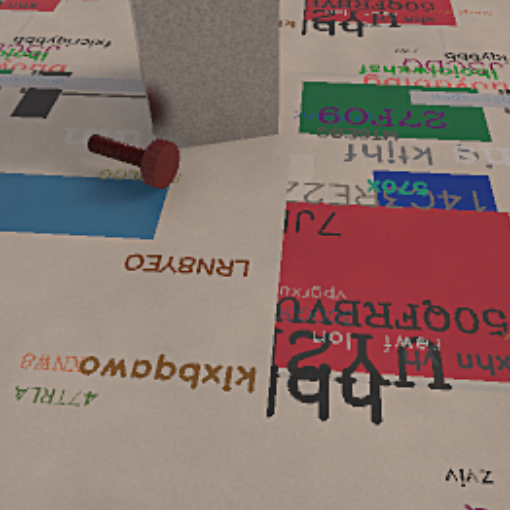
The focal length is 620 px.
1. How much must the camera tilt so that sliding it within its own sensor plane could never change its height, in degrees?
around 43 degrees
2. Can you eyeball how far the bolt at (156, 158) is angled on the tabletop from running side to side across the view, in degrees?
around 26 degrees
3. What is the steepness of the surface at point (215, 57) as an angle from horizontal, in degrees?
around 90 degrees
